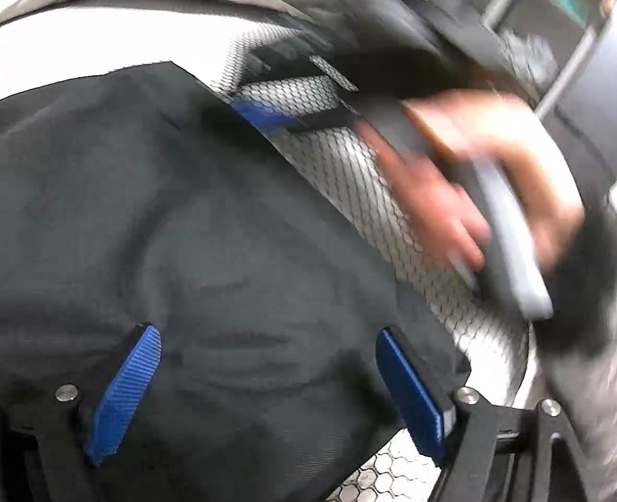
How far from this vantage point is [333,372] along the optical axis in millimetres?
148

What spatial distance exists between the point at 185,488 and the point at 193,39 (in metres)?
0.481

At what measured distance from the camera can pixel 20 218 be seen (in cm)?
11.6

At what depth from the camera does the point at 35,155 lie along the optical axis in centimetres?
13.6

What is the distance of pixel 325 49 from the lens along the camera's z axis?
0.511 feet

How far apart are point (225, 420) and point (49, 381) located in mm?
76

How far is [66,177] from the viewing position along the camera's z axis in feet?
0.460

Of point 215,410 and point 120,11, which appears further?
point 120,11

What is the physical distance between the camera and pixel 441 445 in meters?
0.069

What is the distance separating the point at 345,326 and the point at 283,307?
0.035m

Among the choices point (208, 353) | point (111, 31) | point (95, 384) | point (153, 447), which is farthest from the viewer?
point (111, 31)

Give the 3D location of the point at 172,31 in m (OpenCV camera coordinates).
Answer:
(-0.186, -0.319, 0.354)

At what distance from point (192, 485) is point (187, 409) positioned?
1.27 inches

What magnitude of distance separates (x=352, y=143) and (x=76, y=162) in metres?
0.241

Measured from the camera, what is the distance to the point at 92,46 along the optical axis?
0.270 m

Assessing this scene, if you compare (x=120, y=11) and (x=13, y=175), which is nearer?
(x=13, y=175)

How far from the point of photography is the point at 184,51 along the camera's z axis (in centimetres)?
32.3

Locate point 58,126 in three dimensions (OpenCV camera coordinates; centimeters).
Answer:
(-16.3, -8.5, 15.3)

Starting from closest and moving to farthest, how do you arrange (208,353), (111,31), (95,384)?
1. (95,384)
2. (208,353)
3. (111,31)

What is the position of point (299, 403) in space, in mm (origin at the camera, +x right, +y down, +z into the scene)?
(-3, 68, 132)

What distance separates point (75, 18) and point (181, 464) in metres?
0.610

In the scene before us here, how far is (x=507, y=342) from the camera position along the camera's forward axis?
0.252 metres

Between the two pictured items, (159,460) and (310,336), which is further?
(310,336)
